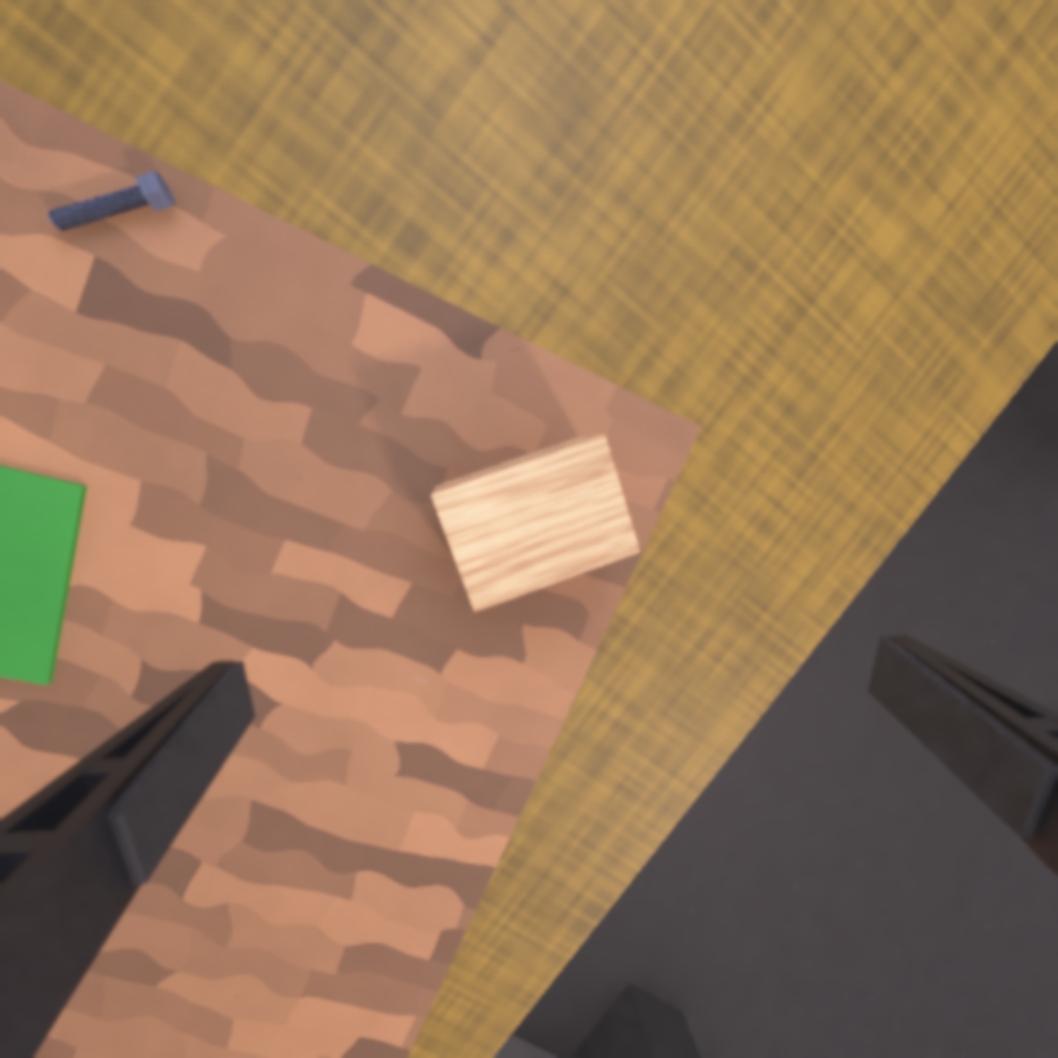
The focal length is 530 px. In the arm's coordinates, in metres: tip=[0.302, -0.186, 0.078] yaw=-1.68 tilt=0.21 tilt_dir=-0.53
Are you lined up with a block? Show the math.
Block: at (535, 520)
Where the gripper would land: (520, 575)
Error right in the image ≈ 0.005 m
Error up in the image ≈ 0.018 m
Image right, in the arm's axes = (cos(yaw), sin(yaw)) = (cos(-1.68), sin(-1.68)) = (-0.109, -0.994)
Image up, in the arm's axes = (-sin(yaw), cos(yaw)) = (0.994, -0.109)
Move = error right × image right + error up × image up = 0.005 × (-0.109, -0.994) + 0.018 × (0.994, -0.109) = (0.017, -0.007) m
New position = tip + move = (0.302, -0.186) + (0.017, -0.007) = (0.319, -0.193) m
Length of the move = √(0.017² + (-0.007)²) = 0.018 m
Lined up (within 0.02 m)? 0.018 < 0.02, so yes
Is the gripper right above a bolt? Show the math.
Bolt: at (116, 203)
Where the gripper would land: (520, 575)
Error right in the image ≈ -0.119 m
Error up in the image ≈ 0.117 m
Image right, in the arm's axes = (cos(yaw), sin(yaw)) = (cos(-1.68), sin(-1.68)) = (-0.109, -0.994)
Image up, in the arm's axes = (-sin(yaw), cos(yaw)) = (0.994, -0.109)
Move = error right × image right + error up × image up = -0.119 × (-0.109, -0.994) + 0.117 × (0.994, -0.109) = (0.129, 0.106) m
New position = tip + move = (0.302, -0.186) + (0.129, 0.106) = (0.431, -0.080) m
Length of the move = √(0.129² + 0.106²) = 0.167 m
Lined up (within 0.02 m)? 0.167 ≥ 0.02, so no
